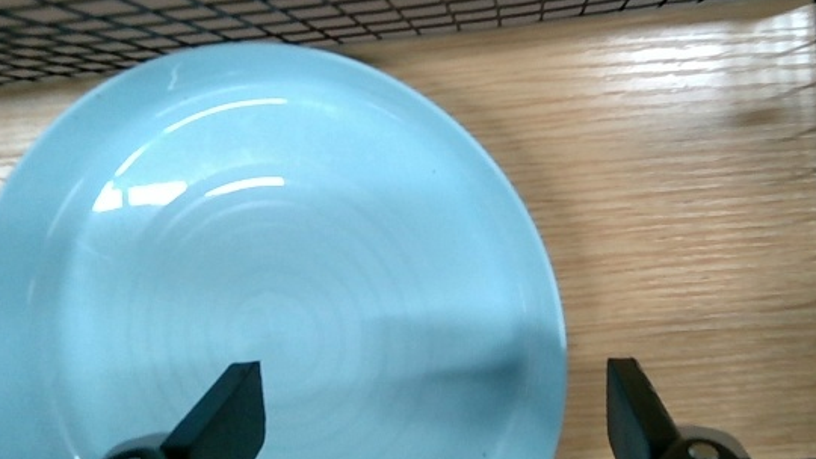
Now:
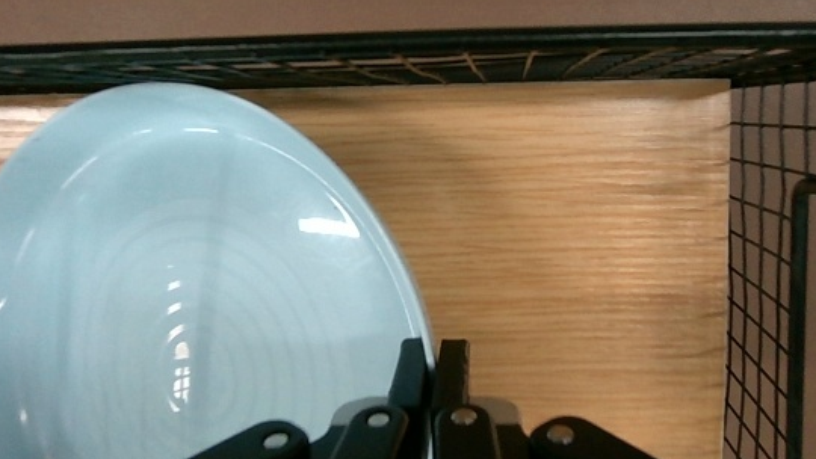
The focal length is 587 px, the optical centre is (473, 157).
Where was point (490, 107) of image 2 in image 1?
[547, 49]
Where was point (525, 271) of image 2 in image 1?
[602, 227]
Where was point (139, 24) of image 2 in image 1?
hidden
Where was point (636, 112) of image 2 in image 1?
[710, 38]
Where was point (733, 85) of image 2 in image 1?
out of view
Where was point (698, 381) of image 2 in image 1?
[814, 339]
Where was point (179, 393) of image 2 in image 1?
hidden
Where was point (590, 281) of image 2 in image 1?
[677, 233]
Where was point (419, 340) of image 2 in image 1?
on the gripper
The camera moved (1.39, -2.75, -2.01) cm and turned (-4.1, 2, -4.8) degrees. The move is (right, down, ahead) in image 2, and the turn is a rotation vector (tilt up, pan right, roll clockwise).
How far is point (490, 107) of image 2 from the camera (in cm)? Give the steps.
Match in image 1: (547, 49)
Lens distortion: small
With the camera's turn undone = (547, 49) rotated by (4.1, -2, 4.8) degrees = (538, 11)
Shift in y = 11 - 107 = -96 px
Pixels from centre = 11 - 157 = -146 px
Depth = (focal length × move down - pixels from centre × move ahead) / shift = (587 × (-2.75) - (-146) × (-2.01)) / (-96) = (-1614.25 - 293.46) / (-96) = -1907.71 / (-96) = 19.9 cm
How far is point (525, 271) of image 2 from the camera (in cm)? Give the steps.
Match in image 1: (602, 227)
Lens distortion: small
With the camera's turn undone = (602, 227) rotated by (4.1, -2, 4.8) degrees = (575, 194)
Shift in y = 194 - 271 = -77 px
Pixels from centre = 194 - 157 = 37 px
Depth = (focal length × move down - pixels from centre × move ahead) / shift = (587 × (-2.75) - 37 × (-2.01)) / (-77) = (-1614.25 - (-74.37)) / (-77) = -1539.88 / (-77) = 20.0 cm
